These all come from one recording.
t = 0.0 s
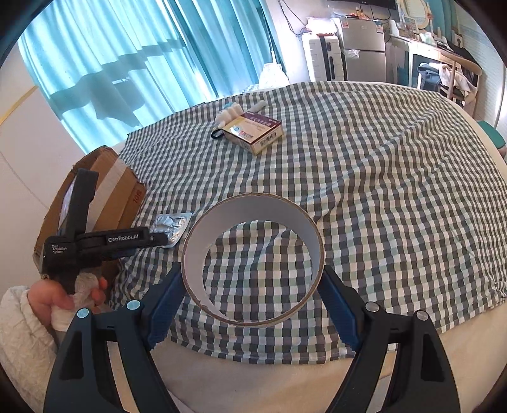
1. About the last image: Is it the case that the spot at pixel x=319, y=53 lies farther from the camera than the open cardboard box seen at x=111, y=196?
Yep.
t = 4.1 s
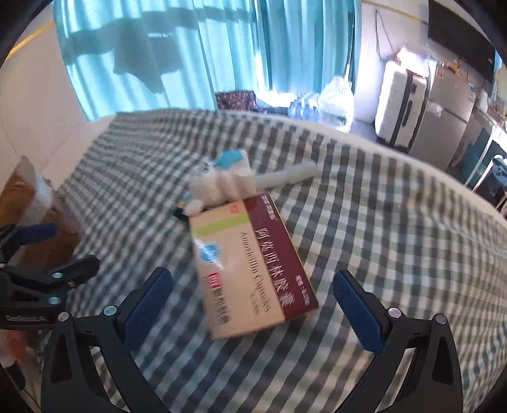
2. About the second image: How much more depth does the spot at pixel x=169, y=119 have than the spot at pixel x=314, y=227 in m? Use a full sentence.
Seen from the camera, the spot at pixel x=169, y=119 lies further off than the spot at pixel x=314, y=227 by about 0.121 m.
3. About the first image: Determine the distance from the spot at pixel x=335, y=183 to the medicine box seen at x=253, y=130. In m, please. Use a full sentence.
In the real scene, the spot at pixel x=335, y=183 and the medicine box seen at x=253, y=130 are separated by 0.175 m, point to point.
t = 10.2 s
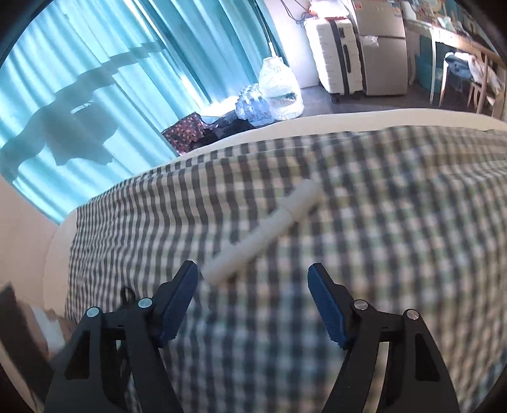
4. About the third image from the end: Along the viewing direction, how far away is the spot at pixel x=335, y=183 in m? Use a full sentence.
Seen from the camera, the spot at pixel x=335, y=183 lies at a depth of 0.256 m.
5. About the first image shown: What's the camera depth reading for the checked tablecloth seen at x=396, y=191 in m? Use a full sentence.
The camera sees the checked tablecloth seen at x=396, y=191 at a depth of 0.228 m.
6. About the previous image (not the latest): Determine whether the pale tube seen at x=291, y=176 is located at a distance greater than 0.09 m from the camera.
Yep.
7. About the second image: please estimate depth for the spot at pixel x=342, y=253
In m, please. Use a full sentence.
The range from the camera to the spot at pixel x=342, y=253 is 0.156 m.
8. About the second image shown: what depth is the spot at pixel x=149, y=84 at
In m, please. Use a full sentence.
The z-distance from the camera to the spot at pixel x=149, y=84 is 0.721 m.
